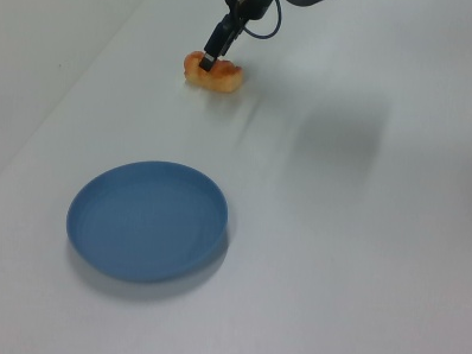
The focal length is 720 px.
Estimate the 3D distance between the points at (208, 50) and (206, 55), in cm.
2.6
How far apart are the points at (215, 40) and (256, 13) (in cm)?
8.1
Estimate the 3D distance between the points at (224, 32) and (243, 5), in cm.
5.4
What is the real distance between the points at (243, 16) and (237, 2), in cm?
2.4
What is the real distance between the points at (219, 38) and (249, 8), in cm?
6.8
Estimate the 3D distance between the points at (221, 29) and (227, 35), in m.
0.014
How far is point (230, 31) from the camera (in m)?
1.174
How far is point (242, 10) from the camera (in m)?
1.181
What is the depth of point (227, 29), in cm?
117.6
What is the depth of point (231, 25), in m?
1.197
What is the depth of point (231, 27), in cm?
119.7
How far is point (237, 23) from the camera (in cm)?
119.6
